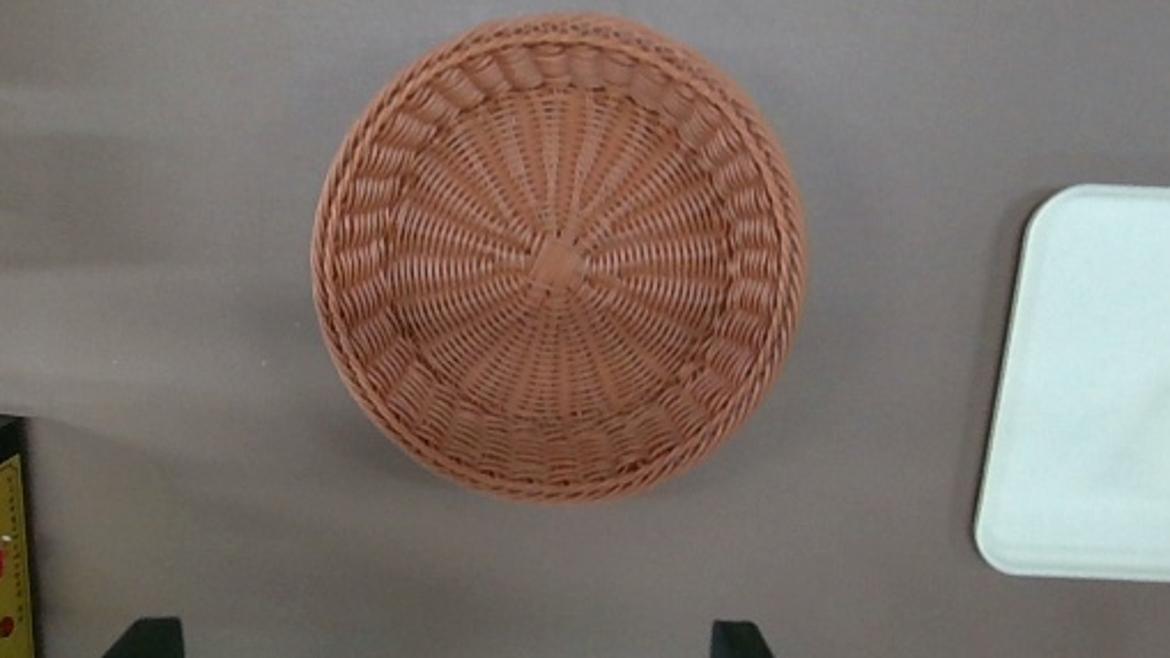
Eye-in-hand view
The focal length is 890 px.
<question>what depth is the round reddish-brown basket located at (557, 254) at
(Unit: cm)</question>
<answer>around 57.0 cm</answer>
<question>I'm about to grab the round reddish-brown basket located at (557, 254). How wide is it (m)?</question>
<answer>around 0.288 m</answer>
